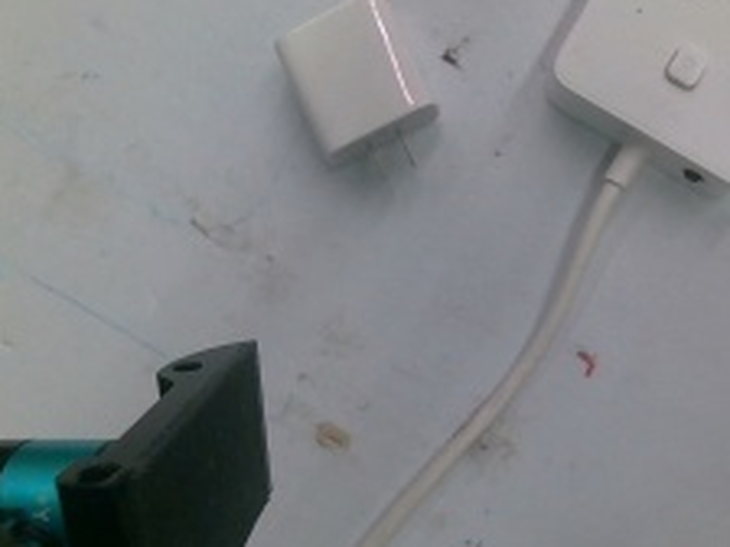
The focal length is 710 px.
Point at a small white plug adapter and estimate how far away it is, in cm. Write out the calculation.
Location: (347, 60)
Opposite edges: (302, 100), (406, 53)
Size in pixels = sqrt((406 - 302)**2 + (100 - 53)**2) = 114 px
Physical size ~ 4.2 cm
Depth = focal length * physical size / size in pixels = 710 * 4.2 / 114 = 26.2 cm
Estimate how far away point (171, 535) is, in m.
0.080
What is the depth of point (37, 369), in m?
0.309
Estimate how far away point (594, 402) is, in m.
0.295
